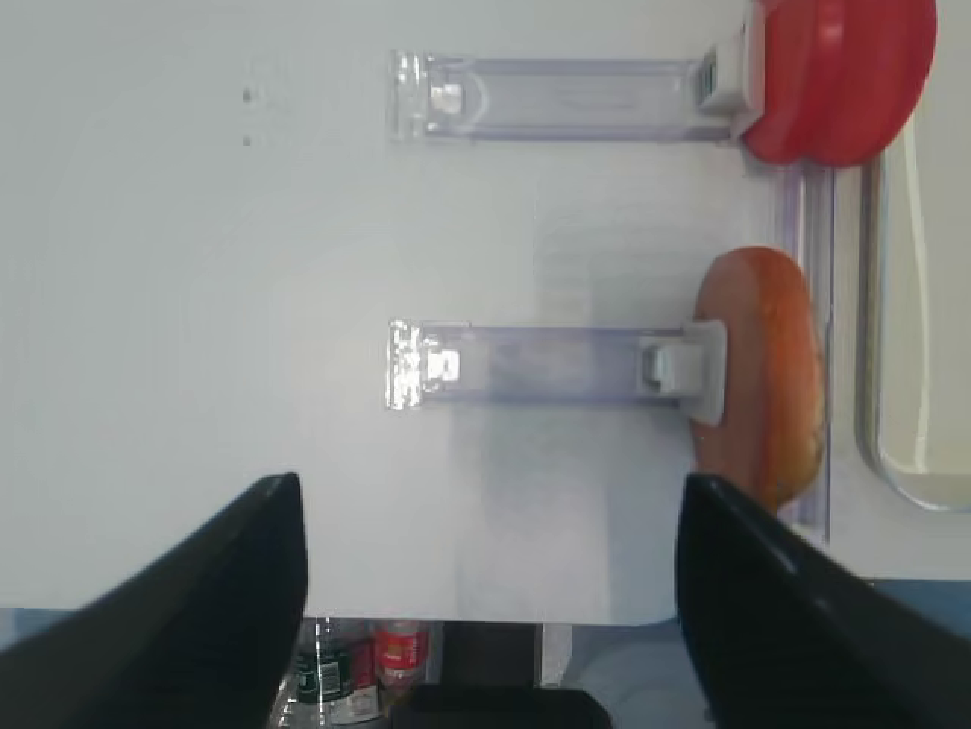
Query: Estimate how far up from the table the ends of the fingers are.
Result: 200 millimeters.
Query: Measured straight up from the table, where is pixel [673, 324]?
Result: 0 millimeters.
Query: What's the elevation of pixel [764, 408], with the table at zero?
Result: 93 millimeters.
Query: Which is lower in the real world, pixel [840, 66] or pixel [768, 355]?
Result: Pixel [840, 66].
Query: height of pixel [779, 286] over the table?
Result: 87 millimeters.
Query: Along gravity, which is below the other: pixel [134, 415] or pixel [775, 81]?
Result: Pixel [134, 415].
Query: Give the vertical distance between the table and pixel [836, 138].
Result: 58 millimeters.
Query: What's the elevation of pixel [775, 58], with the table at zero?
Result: 52 millimeters.
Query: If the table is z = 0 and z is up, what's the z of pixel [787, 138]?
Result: 55 millimeters.
